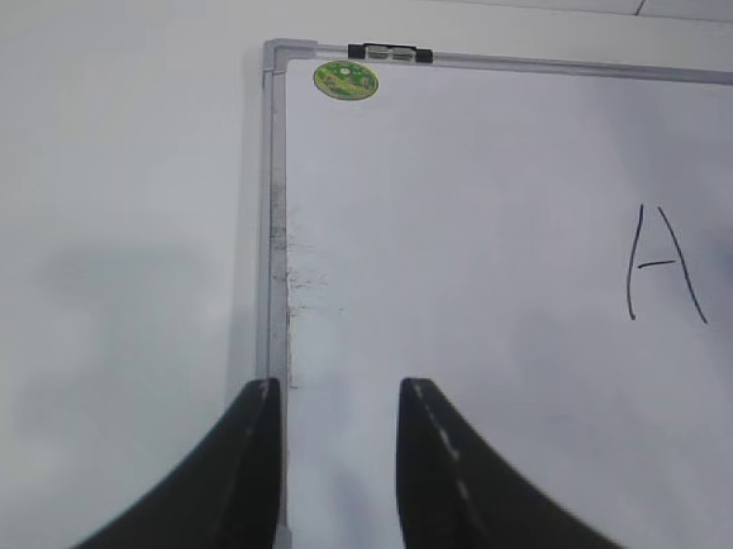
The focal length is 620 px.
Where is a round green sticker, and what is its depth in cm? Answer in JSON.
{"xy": [341, 79], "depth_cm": 49.0}
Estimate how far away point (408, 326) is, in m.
0.353
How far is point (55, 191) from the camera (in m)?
0.386
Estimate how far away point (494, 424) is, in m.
0.322
